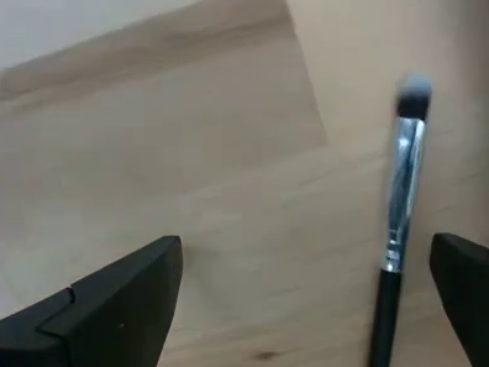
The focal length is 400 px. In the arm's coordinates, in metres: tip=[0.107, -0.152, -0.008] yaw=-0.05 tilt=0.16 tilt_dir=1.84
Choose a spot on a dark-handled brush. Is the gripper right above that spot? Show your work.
Dark-handled brush: pixel (393, 258)
Where the gripper would land: (316, 247)
Offset right in the picture ≈ 0.022 m
Offset up in the picture ≈ -0.003 m
Picture right, in the arm's axes = (cos(yaw), sin(yaw)) = (cos(-0.05), sin(-0.05)) = (0.999, -0.050)
Picture up, in the arm's axes = (-sin(yaw), cos(yaw)) = (0.050, 0.999)
Move = offset right · picture right + offset up · picture up = 0.022 · (0.999, -0.050) + (-0.003) · (0.050, 0.999) = (0.022, -0.004) m
Target = tip + move = (0.107, -0.152) + (0.022, -0.004) = (0.129, -0.156) m
Distance to move = √(0.022² + (-0.004)²) = 0.022 m
Lined up (within 0.02 m)? 0.022 ≥ 0.02, so no
